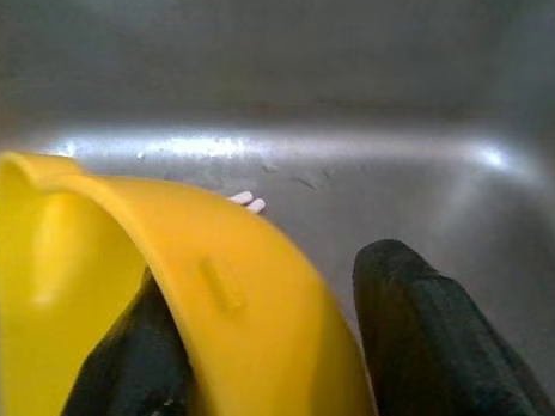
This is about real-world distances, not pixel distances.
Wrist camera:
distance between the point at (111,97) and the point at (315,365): 23.3 cm
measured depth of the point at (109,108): 27.1 cm
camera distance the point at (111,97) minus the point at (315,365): 19.2 cm
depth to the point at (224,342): 6.5 cm
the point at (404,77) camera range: 28.0 cm
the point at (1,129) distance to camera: 25.0 cm
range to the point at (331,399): 7.5 cm
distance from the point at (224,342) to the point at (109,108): 23.8 cm
